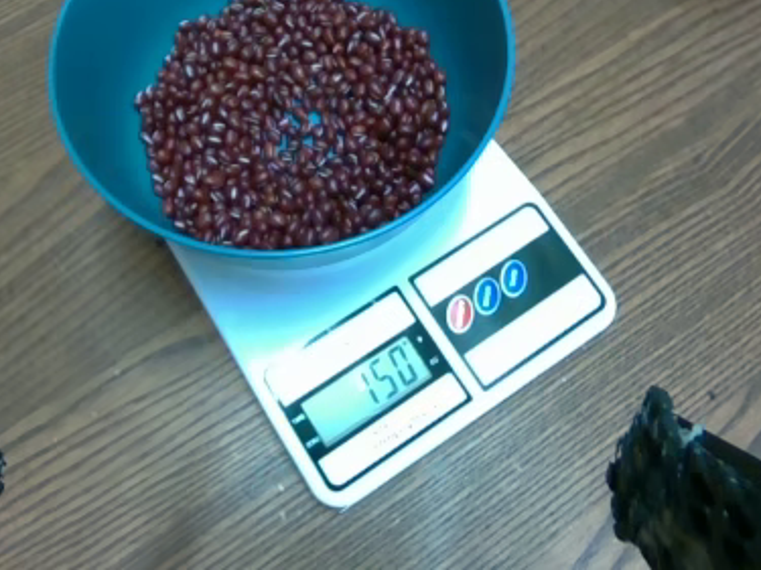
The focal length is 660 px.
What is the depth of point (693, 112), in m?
0.335
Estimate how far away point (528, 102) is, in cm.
34.1
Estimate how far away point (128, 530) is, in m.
0.266
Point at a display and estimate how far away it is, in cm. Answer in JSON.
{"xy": [390, 374], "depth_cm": 27.2}
